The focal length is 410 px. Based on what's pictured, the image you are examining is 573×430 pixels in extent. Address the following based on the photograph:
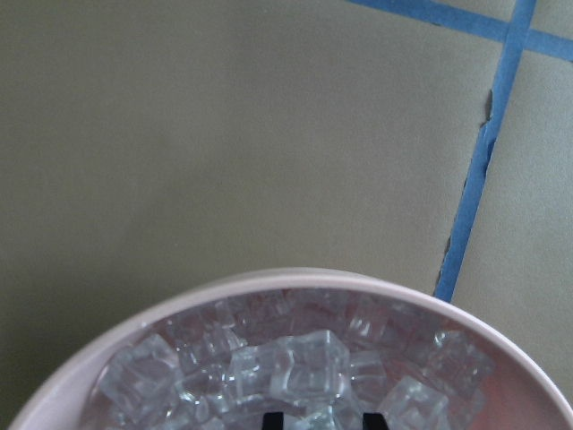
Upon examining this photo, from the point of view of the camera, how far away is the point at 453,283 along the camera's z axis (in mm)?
223

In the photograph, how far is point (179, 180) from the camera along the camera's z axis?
0.208 m

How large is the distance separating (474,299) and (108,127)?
21.0 cm

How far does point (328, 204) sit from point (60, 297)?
146mm

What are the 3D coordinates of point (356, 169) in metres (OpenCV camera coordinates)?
(0.035, -0.023, 0.212)

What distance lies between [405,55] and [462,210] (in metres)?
0.084

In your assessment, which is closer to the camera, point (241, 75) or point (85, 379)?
point (85, 379)

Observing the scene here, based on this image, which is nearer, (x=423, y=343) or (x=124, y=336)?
(x=124, y=336)

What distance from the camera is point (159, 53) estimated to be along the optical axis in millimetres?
200

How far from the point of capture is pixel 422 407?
0.162 meters

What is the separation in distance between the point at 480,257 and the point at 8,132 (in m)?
0.248

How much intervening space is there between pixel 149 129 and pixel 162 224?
4.8 cm

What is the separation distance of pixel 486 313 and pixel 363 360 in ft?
0.329

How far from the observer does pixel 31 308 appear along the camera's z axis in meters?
0.213

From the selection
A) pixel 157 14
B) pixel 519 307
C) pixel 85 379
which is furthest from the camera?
pixel 519 307

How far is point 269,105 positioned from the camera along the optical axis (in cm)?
20.6

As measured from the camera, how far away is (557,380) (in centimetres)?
23.3

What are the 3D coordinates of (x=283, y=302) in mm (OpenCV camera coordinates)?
(-2, 36, 168)

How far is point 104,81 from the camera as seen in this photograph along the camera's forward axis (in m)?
0.200

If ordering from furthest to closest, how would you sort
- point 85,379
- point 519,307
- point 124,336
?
point 519,307, point 85,379, point 124,336

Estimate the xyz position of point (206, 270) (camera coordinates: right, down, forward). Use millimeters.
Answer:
(-42, 30, 215)

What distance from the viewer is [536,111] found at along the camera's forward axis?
8.39 inches
